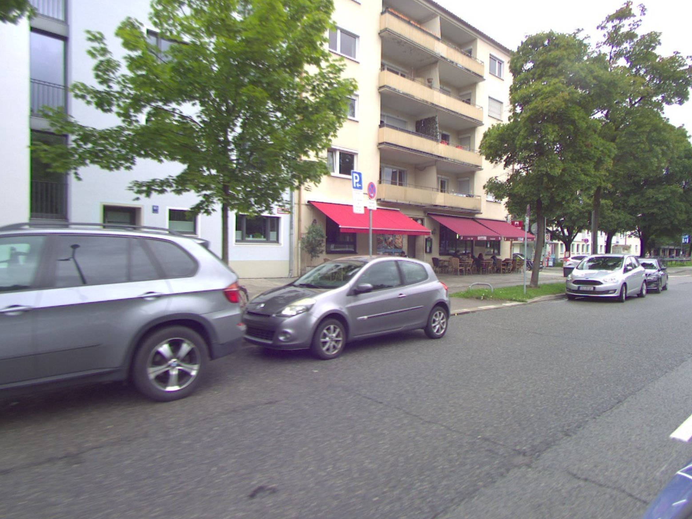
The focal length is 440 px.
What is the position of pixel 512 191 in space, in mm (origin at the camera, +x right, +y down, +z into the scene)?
(6536, -2547, 17450)

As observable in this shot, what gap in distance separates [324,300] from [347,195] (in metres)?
14.9

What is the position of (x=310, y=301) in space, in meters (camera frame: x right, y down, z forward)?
(-0.51, 0.57, 6.32)

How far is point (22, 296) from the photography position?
375 centimetres

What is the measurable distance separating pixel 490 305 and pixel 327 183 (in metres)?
9.68

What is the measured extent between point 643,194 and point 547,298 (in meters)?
36.2

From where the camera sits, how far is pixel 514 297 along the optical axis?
584 inches

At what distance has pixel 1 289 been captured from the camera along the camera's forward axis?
3.77 meters

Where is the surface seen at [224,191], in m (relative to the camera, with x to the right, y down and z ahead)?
(-2.39, -1.27, 8.62)

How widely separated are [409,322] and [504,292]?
9057mm

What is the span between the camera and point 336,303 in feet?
21.1

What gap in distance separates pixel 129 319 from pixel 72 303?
52 centimetres

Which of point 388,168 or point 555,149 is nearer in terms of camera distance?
point 555,149

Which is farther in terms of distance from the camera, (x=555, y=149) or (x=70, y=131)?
(x=555, y=149)

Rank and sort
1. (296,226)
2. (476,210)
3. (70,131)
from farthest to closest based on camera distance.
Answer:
(476,210), (296,226), (70,131)

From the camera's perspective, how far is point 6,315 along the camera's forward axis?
3.66m

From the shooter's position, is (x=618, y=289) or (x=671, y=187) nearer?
(x=618, y=289)

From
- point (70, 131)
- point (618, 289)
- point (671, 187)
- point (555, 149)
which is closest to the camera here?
point (70, 131)

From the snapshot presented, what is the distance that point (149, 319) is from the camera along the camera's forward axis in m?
4.40

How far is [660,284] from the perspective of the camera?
727 inches

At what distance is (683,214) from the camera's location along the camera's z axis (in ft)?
138

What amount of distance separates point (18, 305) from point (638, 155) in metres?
25.9

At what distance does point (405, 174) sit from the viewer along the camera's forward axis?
25.8 m
